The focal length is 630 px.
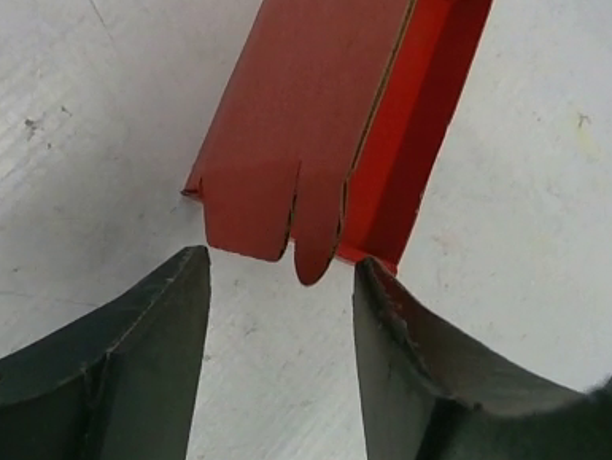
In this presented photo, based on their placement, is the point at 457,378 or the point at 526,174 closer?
the point at 457,378

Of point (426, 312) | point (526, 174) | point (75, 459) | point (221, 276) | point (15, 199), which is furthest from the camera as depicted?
point (526, 174)

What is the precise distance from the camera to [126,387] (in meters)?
0.086

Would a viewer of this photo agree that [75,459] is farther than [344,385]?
No

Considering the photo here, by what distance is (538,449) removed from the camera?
0.043 metres

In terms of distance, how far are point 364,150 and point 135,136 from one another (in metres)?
0.090

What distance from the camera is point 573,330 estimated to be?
306 millimetres

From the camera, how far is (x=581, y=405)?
3.6 cm

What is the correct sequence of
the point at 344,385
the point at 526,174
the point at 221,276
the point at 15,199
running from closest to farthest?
the point at 15,199, the point at 221,276, the point at 344,385, the point at 526,174

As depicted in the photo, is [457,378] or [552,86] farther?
[552,86]

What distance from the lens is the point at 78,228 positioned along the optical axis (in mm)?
207

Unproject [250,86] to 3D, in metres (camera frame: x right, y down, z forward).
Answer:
(-0.018, -0.046, 0.197)

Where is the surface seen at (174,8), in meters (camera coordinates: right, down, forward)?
(-0.047, -0.078, 0.217)

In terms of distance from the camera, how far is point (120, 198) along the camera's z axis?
21.3cm

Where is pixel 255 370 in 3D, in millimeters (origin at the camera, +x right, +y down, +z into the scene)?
(-19, 52, 237)

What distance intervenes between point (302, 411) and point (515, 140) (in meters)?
0.153

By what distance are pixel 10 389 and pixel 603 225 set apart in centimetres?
30.3

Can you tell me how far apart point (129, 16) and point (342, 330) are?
0.465 ft

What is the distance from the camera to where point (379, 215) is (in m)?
0.251

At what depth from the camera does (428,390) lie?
72 mm

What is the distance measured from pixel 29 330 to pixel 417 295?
0.151 metres

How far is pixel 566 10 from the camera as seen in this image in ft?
0.970

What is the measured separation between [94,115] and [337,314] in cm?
11.8
